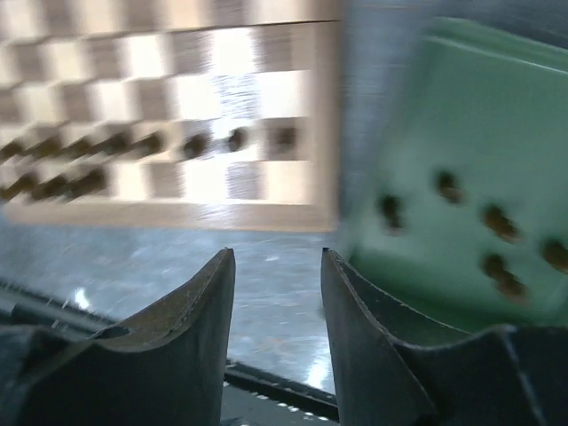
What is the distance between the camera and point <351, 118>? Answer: 27.8 centimeters
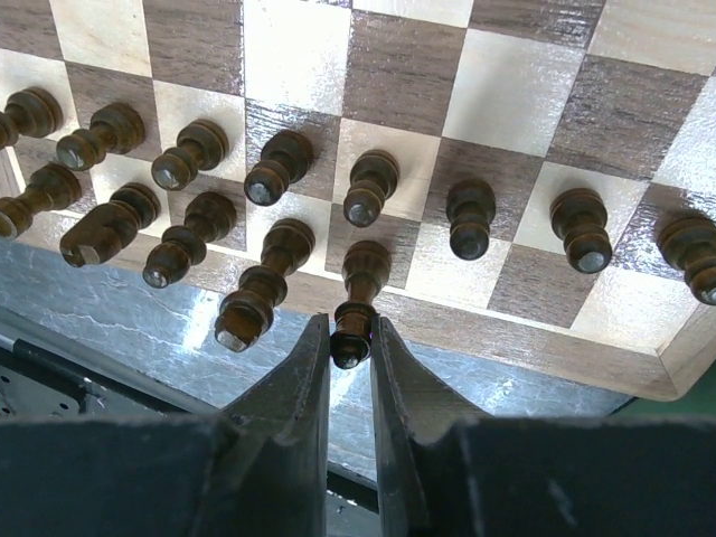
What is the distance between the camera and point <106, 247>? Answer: 15.4 centimeters
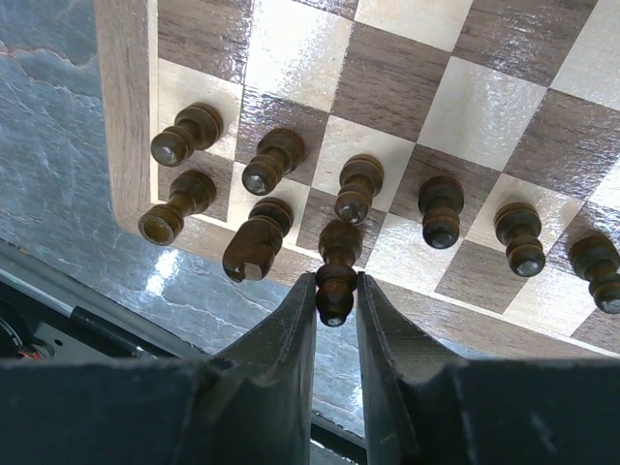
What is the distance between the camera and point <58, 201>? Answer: 23.2 centimeters
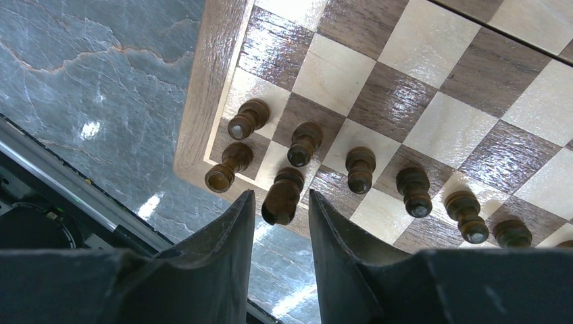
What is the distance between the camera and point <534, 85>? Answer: 12.1 centimeters
